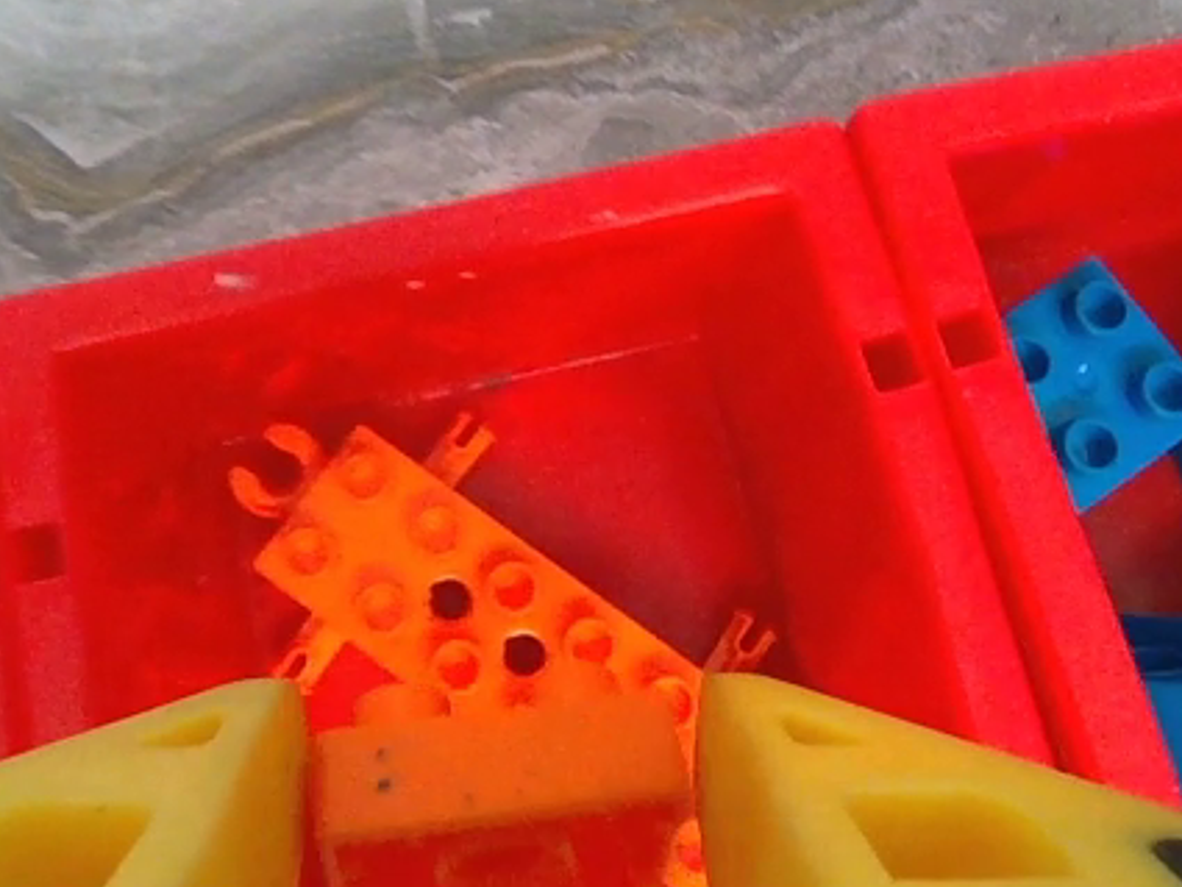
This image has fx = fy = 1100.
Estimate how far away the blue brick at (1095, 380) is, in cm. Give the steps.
Actual size ≈ 3.1 cm
Edge pixels: (1038, 295), (1152, 463)
Size in pixels = √((1152 - 1038)² + (463 - 295)²) = 203 px
Distance = focal length · actual size / size in pixels = 1100 · 3.1 / 203 = 16.8 cm
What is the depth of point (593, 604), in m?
0.19
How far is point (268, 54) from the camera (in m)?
0.24
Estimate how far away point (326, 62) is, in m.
0.24
